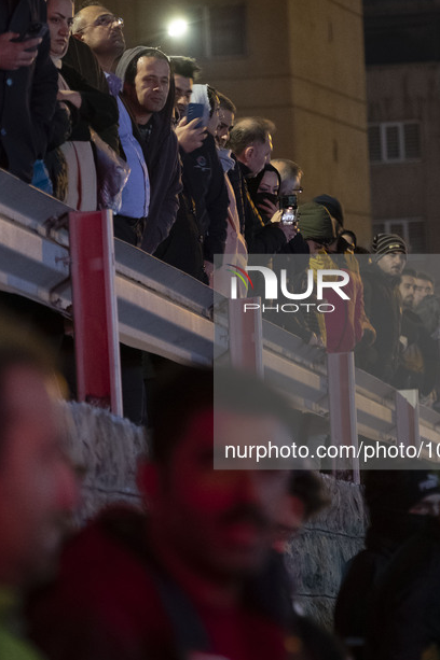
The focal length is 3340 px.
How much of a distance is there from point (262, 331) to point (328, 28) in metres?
50.8

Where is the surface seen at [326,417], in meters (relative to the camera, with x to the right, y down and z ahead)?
(0.56, 0.46, 17.49)

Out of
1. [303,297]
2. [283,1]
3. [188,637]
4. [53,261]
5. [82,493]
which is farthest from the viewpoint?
[283,1]

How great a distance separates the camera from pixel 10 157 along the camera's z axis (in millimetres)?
12737

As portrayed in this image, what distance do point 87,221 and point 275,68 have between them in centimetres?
5423

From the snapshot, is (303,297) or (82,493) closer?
(82,493)

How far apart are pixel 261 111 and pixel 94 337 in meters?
53.9

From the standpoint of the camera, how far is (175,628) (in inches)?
199

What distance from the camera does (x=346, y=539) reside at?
50.2 feet

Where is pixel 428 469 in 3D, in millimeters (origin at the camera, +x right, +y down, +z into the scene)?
(726, 488, 11615)

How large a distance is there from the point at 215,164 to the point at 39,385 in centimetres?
1367

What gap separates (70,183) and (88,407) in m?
4.55

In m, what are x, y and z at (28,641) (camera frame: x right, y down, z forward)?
(-0.26, 0.43, 4.59)

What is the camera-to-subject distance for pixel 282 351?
650 inches

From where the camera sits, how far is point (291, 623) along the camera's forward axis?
5.73 meters

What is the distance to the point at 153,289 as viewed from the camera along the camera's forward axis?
43.6ft

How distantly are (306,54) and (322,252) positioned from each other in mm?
43231

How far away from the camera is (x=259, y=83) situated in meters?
65.2

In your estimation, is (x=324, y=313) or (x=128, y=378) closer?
(x=128, y=378)

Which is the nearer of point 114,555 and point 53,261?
point 114,555

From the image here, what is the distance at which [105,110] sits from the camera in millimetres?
14243

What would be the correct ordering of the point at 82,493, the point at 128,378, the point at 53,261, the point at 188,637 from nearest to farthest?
1. the point at 188,637
2. the point at 82,493
3. the point at 53,261
4. the point at 128,378

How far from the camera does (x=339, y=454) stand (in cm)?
1693
